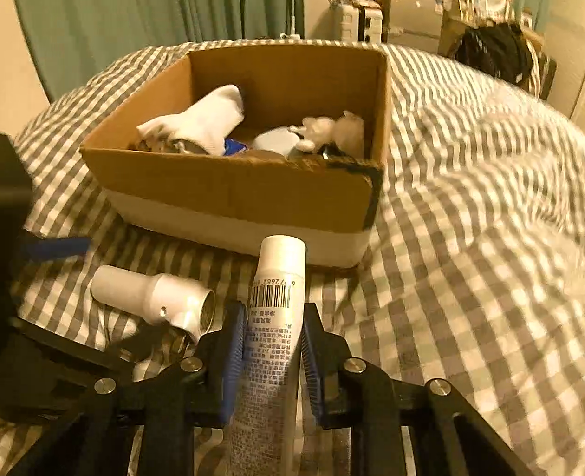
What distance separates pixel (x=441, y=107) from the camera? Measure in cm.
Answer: Somewhere near 30.6 cm.
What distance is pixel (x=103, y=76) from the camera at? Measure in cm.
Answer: Around 30.6 cm.
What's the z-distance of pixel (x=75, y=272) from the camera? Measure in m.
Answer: 0.197 m, roughly.
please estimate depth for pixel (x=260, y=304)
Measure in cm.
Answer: About 10.3 cm from the camera.
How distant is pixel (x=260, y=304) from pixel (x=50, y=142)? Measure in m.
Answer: roughly 0.306 m
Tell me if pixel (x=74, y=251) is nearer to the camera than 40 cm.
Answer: yes
